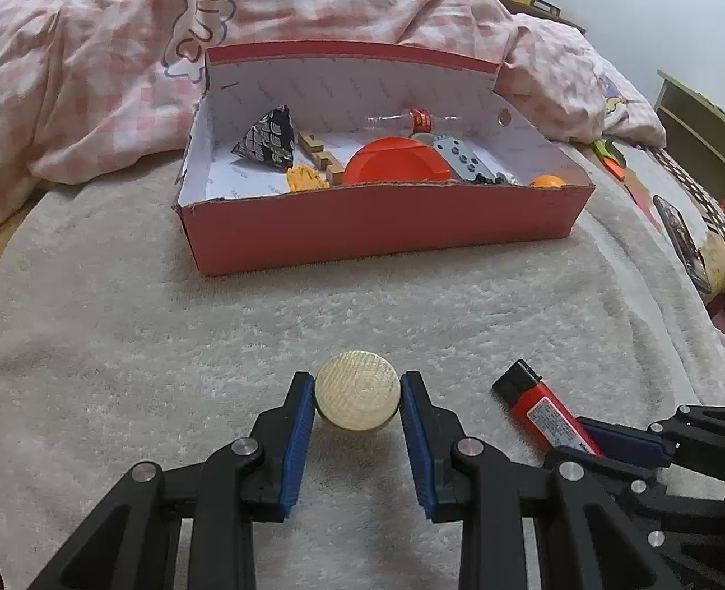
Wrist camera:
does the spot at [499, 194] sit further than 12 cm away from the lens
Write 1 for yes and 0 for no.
1
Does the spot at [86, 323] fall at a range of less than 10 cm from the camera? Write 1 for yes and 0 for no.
0
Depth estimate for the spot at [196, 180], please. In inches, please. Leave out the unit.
7.4
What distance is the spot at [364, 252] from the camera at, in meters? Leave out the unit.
0.196
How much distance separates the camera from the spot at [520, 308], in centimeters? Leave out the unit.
19.1
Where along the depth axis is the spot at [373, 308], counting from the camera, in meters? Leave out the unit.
0.178
